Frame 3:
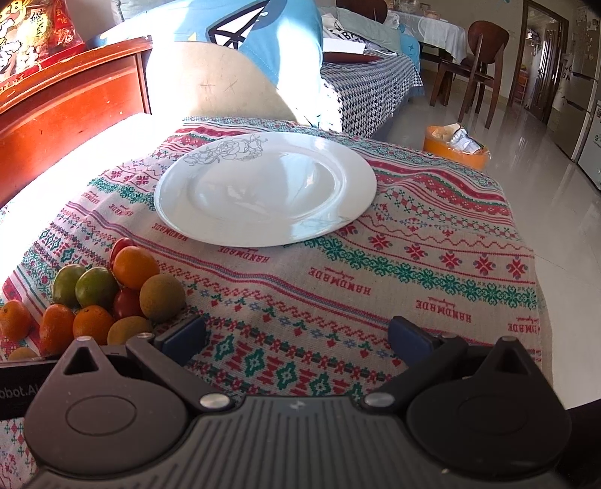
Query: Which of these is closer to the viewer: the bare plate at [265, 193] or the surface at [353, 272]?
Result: the surface at [353, 272]
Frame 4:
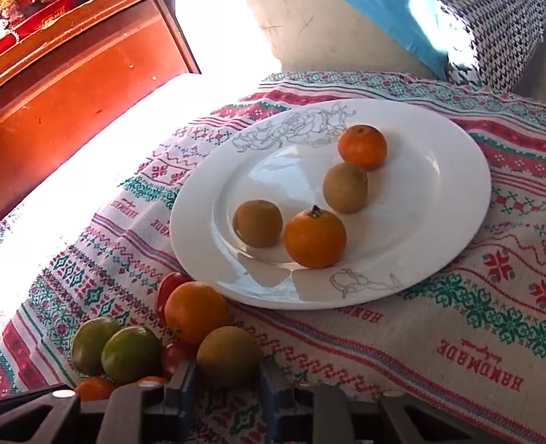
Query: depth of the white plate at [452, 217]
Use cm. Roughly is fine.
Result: 19 centimeters
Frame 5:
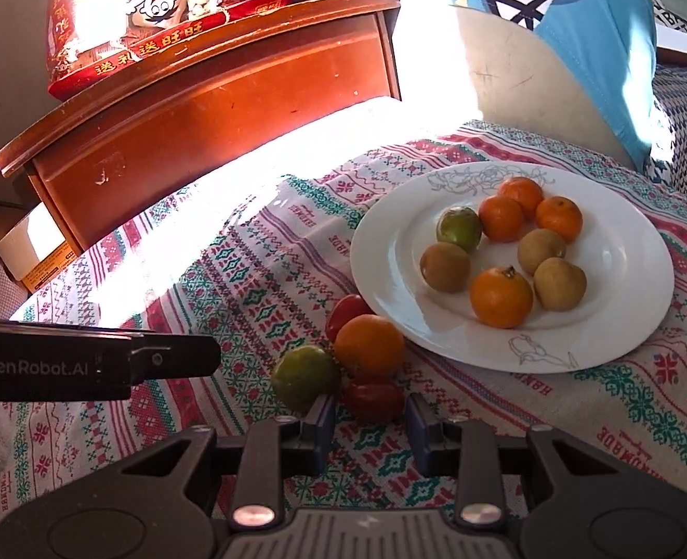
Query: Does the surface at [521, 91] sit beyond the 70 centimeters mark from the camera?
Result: no
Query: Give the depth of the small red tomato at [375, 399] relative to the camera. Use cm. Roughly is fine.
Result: 16 centimeters
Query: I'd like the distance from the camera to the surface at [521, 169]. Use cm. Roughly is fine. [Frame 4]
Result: 21 centimeters
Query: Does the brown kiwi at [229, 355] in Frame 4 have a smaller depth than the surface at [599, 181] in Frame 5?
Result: yes
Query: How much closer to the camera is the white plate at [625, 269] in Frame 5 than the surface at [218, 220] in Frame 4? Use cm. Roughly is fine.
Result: 6 centimeters
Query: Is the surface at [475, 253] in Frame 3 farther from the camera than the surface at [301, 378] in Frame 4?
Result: yes
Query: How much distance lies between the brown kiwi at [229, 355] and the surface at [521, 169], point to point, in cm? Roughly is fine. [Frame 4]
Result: 21 centimeters
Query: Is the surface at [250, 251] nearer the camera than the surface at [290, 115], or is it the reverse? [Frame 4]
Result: the surface at [250, 251]
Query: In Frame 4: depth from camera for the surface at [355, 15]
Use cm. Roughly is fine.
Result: 31 centimeters
